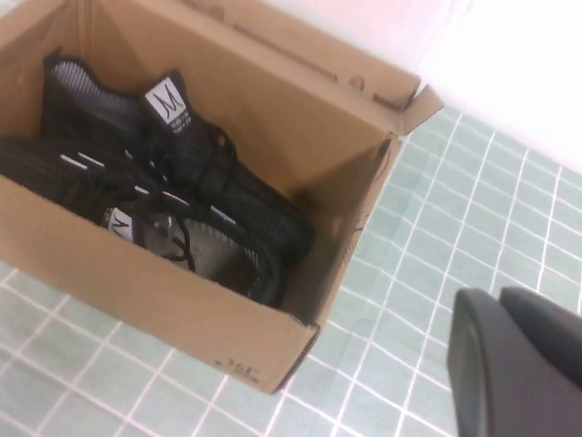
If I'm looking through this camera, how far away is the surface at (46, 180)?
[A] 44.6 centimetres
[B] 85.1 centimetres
A
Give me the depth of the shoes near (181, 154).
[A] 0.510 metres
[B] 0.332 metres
A
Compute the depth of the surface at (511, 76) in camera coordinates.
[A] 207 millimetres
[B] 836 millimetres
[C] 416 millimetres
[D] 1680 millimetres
B
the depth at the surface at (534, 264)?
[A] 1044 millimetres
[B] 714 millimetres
B
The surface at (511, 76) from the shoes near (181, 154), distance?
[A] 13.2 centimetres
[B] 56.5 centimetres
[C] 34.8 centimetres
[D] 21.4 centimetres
B
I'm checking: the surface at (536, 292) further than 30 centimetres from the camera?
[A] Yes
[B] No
A
